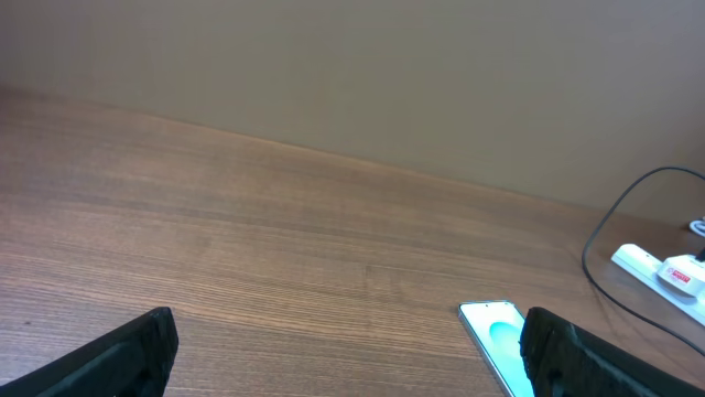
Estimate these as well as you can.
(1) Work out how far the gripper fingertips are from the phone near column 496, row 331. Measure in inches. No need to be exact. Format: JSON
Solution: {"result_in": 12}
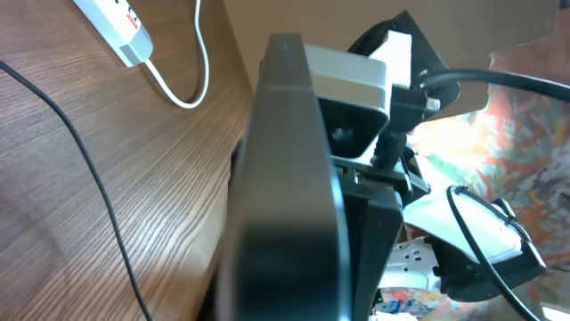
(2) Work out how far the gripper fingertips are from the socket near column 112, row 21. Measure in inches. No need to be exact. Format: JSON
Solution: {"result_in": 15}
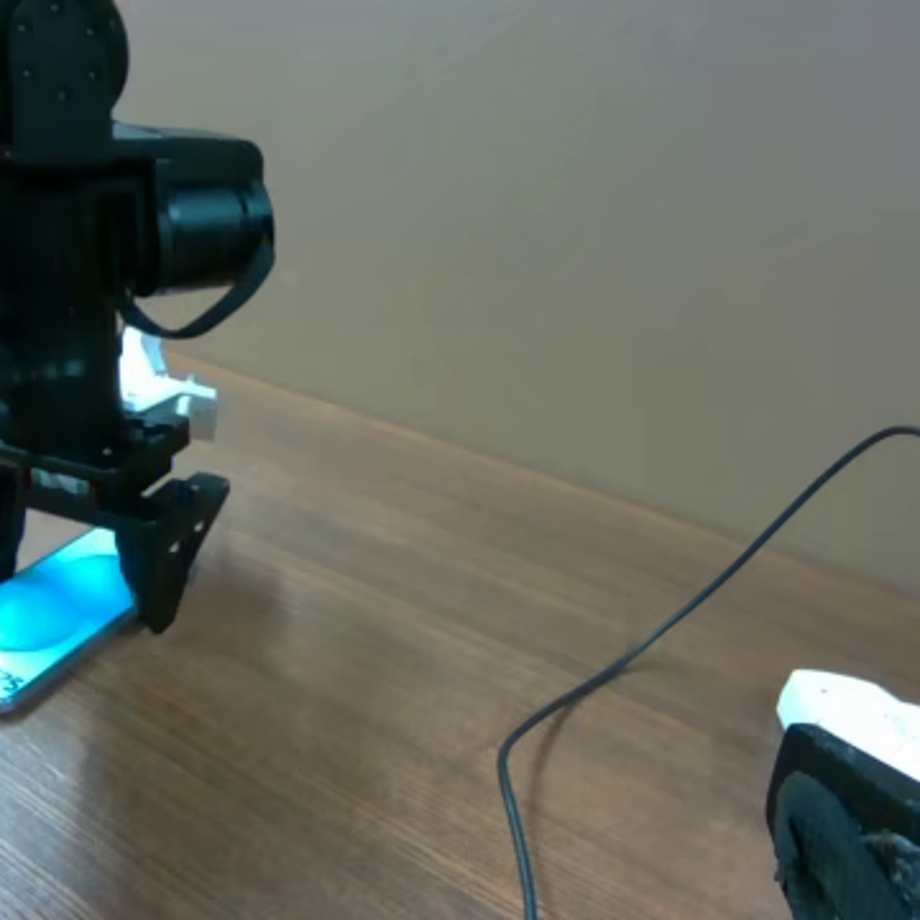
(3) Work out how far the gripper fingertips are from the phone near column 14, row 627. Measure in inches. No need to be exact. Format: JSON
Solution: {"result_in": 13}
